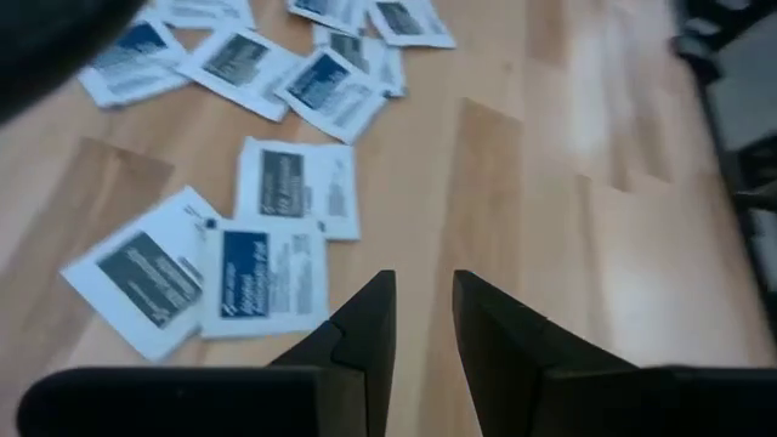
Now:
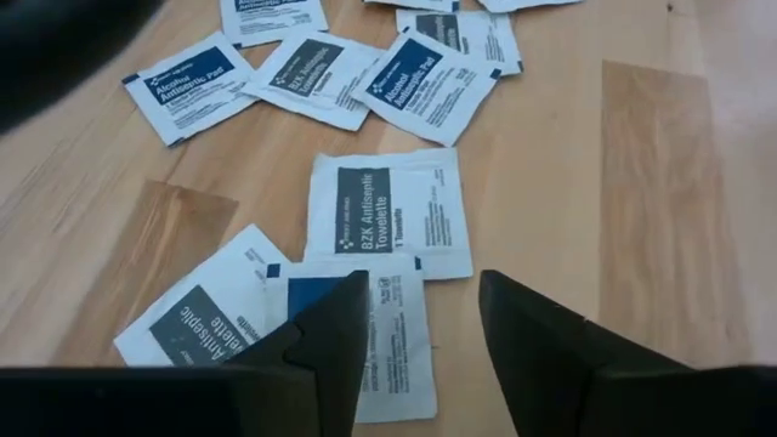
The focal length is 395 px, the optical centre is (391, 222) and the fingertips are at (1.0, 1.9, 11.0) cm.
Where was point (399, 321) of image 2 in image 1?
[307, 266]
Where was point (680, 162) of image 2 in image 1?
[498, 175]
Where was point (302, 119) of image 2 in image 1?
[231, 104]
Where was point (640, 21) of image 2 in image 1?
[488, 72]
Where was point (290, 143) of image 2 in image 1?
[221, 124]
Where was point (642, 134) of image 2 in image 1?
[478, 153]
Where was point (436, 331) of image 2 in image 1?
[331, 274]
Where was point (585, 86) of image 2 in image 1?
[446, 114]
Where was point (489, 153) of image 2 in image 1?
[376, 154]
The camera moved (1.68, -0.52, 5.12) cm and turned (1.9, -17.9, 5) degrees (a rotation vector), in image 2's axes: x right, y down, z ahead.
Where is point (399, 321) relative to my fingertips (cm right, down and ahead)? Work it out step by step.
Same point in image 1: (307, 266)
Lens distortion: small
With the camera's turn undone = (307, 266) rotated by (-1.9, 17.9, -5) degrees = (436, 280)
Disparity in y = 280 − 321 = -41 px
Pixels from centre = 280 − 222 = 58 px
Depth = (focal length × move down − pixels from centre × move ahead) ÷ disparity = (395 × (-0.52) − 58 × 5.12) ÷ (-41) = (-205.4 − 296.96) ÷ (-41) = -502.36 ÷ (-41) = 12.3 cm
Right of the camera = (x − centre x) × depth ÷ focal length = (399 − 391) × 12.3 ÷ 395 = 0.2 cm
Down from the camera = (y − centre y) × depth ÷ focal length = (321 − 222) × 12.3 ÷ 395 = 3.1 cm
Offset = (right, down, depth) − fingertips = (0.2, 3.1, 12.3) − (1.0, 1.9, 11.0) = (-0.8, 1.2, 1.3) cm
Between the fingers? maybe
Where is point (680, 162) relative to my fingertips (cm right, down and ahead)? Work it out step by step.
Same point in image 1: (498, 175)
Lens distortion: small, but the parallax is too slight for a reliable depth
Depth ≈ 15.2 cm
Right of the camera ≈ 11.3 cm
Down from the camera ≈ -2.3 cm
Offset = (right, down, depth) − fingertips = (11.3, -2.3, 15.2) − (1.0, 1.9, 11.0) = (10.3, -4.2, 4.2) cm
Between the fingers? no
